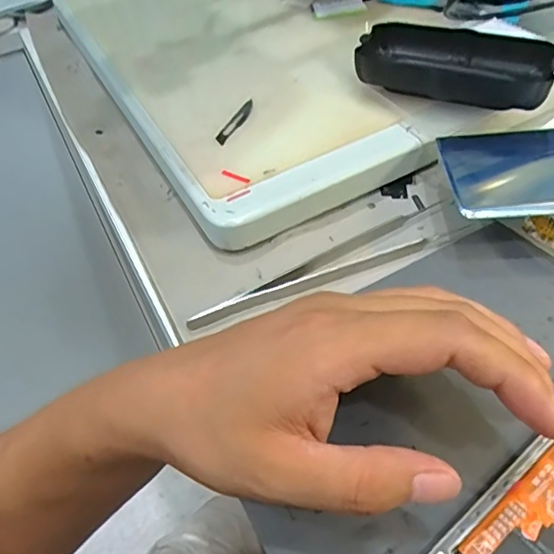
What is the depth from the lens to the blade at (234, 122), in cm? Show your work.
Edges: (252, 101), (217, 141)
True size across the line of sight: about 3.3 cm
Size in pixels = sqrt((252 - 217)^2 + (141 - 101)^2) = 53 px
Focal length: about 530 px
Depth = focal length * true size / size in pixels = 530 * 3.3 / 53 = 33.0 cm
